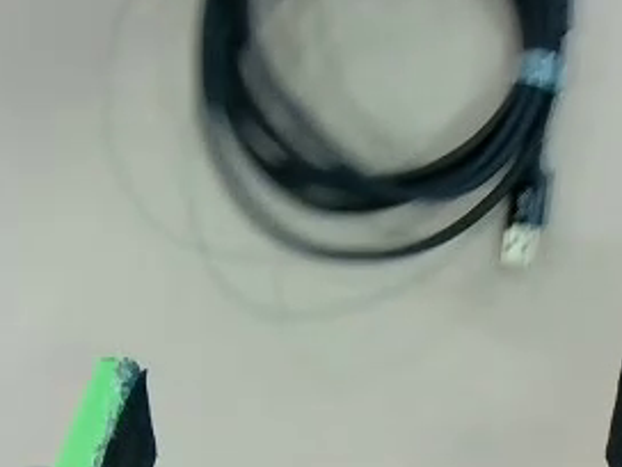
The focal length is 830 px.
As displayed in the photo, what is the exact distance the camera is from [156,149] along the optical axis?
0.30m

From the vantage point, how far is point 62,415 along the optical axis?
30.5cm

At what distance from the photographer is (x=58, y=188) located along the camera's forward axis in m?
0.30

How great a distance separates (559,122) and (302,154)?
0.09 meters

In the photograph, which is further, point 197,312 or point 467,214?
point 197,312

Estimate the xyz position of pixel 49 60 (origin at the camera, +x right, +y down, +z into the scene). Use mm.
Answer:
(-100, -65, 300)

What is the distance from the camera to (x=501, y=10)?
11.41 inches

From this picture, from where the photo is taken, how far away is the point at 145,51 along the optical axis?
0.30 meters

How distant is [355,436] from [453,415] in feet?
0.12

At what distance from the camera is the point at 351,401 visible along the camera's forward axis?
11.72 inches

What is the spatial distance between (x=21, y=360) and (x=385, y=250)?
145 millimetres

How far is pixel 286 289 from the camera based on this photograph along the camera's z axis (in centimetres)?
29.8

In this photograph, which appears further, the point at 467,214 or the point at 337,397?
the point at 337,397

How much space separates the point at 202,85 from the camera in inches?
11.68

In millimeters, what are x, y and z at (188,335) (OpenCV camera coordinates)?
(-45, 37, 300)

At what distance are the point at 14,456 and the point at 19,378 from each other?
0.106 ft

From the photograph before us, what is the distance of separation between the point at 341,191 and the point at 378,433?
0.09m

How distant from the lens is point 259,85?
0.29 metres

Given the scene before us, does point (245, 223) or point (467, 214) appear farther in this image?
point (245, 223)

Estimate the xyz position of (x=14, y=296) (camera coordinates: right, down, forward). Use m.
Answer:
(-0.113, 0.025, 0.304)

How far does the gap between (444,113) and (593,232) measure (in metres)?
0.07
